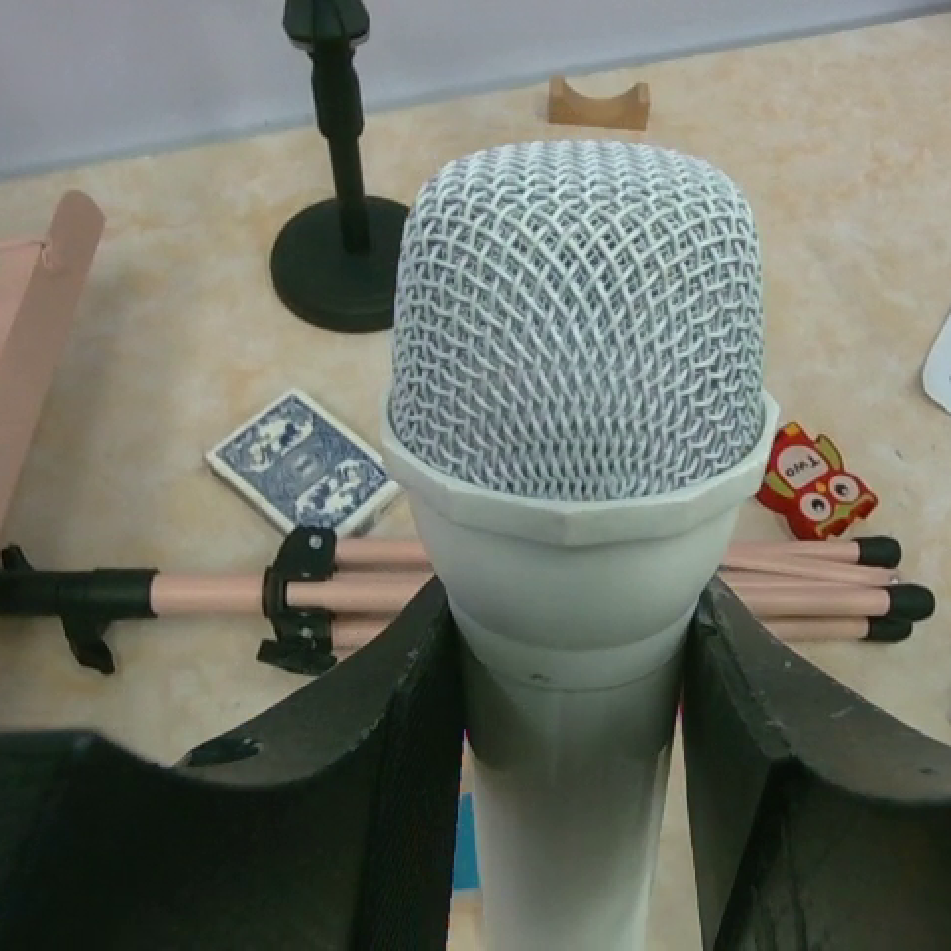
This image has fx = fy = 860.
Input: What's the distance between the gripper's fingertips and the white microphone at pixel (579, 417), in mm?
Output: 68 mm
